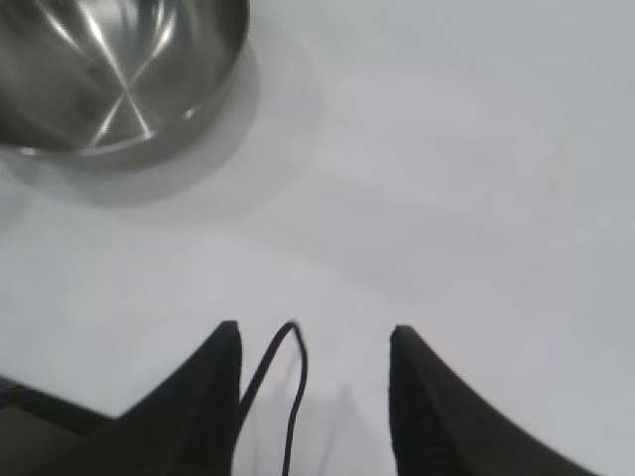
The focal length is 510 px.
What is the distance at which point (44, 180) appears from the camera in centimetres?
35.3

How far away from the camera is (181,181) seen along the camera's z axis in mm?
356

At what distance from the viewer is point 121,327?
1.043ft

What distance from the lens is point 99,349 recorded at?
31.2cm

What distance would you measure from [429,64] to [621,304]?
21.8 centimetres

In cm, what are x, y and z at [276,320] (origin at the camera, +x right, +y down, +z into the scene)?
(-2.8, 5.9, 32.1)

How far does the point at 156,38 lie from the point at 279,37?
94mm

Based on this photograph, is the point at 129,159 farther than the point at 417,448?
Yes

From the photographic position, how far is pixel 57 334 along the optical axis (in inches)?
12.41

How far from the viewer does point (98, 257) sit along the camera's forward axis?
13.17 inches

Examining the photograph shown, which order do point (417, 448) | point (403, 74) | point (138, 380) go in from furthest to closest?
point (403, 74) → point (138, 380) → point (417, 448)

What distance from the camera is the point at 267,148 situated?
36.8cm

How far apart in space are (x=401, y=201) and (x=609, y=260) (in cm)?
14.2

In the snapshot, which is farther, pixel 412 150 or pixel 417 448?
pixel 412 150

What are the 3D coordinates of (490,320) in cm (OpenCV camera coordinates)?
(10.7, 5.9, 32.3)

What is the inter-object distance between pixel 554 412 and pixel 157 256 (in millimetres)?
263

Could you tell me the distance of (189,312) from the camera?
32.2 cm
